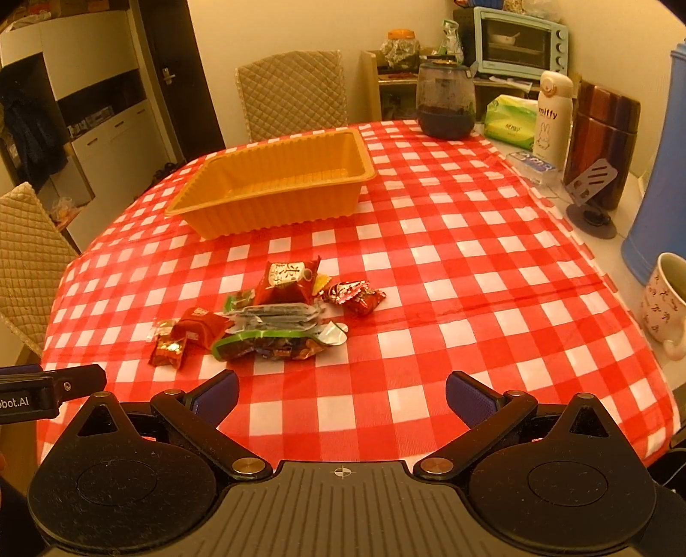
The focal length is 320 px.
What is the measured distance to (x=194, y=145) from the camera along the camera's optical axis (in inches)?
111.24

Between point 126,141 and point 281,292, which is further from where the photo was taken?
point 126,141

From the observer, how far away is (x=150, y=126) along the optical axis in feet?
7.713

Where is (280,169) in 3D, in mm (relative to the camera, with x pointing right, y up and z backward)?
(-105, 216, -508)

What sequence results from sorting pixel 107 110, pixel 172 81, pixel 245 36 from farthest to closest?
pixel 172 81, pixel 107 110, pixel 245 36

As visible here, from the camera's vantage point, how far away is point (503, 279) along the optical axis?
29.9cm

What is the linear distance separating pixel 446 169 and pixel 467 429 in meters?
0.415

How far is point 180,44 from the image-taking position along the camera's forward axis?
202.3 centimetres

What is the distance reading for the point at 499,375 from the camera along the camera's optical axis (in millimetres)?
229

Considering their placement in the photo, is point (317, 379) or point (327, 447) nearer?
point (327, 447)

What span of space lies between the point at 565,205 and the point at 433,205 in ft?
0.718

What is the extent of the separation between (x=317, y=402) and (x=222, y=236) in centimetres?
28.5

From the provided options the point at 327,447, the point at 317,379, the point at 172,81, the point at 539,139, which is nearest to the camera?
the point at 327,447

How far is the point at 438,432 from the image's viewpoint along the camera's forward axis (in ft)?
0.683

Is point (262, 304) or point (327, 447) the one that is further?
point (262, 304)

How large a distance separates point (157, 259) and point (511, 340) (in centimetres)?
45.5

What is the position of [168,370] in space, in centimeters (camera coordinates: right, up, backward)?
(-16.9, -7.2, -27.2)

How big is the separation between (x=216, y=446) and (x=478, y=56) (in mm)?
1375

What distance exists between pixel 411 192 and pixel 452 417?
12.63 inches

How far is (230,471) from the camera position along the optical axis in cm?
5.6

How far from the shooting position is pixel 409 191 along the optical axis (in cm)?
43.1

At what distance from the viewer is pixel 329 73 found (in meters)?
1.035

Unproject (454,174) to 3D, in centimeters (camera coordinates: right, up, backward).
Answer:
(17.6, 19.2, -45.7)
